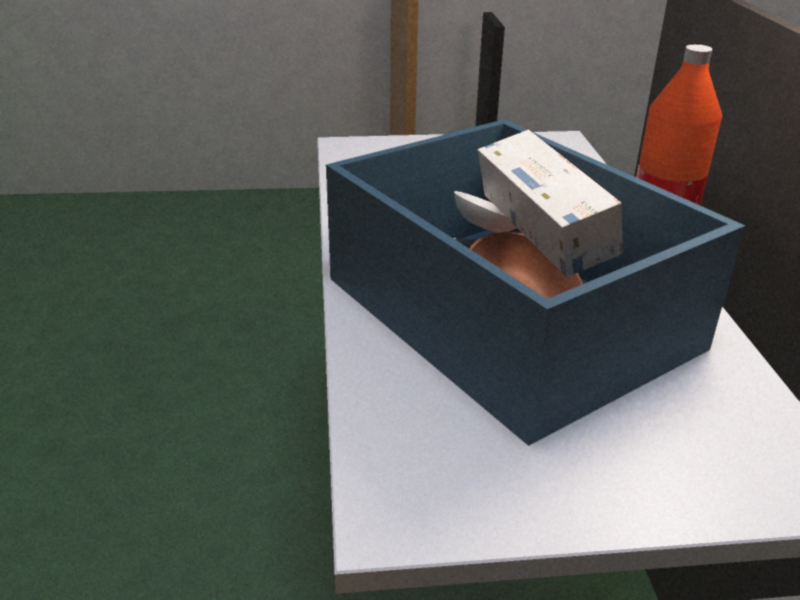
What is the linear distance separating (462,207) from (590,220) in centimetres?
20.3

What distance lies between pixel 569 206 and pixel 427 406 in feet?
0.88

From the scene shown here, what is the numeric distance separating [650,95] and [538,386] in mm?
998

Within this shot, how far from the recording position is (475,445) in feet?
2.68

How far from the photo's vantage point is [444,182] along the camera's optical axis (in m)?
1.11

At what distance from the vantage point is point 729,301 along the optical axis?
1295mm

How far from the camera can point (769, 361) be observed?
1185 mm

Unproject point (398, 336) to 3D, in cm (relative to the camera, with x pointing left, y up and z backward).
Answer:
(0.2, -4.5, -97.7)

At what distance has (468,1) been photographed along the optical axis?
2.96 meters

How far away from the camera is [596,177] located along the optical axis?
1014mm

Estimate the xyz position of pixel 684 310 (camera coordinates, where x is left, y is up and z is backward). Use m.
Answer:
(-0.317, -0.012, -0.878)

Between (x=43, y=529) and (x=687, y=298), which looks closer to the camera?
(x=687, y=298)

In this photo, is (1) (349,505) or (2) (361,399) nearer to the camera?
(1) (349,505)

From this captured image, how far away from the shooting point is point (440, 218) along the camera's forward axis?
1143 mm

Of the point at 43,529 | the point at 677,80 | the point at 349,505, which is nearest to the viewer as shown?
the point at 349,505

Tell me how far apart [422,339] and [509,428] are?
15.8cm

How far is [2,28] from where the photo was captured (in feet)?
9.45
